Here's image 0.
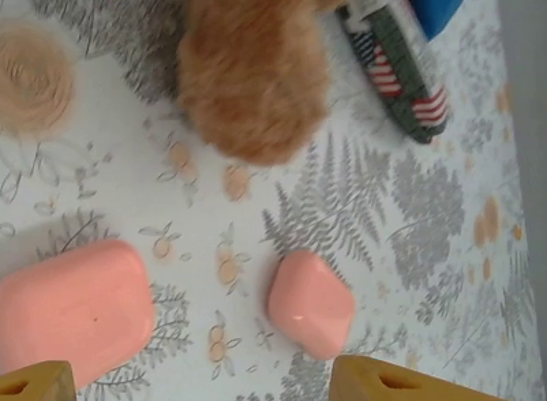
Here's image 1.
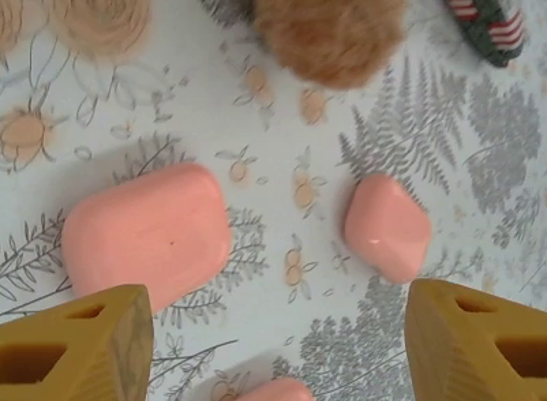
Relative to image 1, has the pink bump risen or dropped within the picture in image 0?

dropped

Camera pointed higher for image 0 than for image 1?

yes

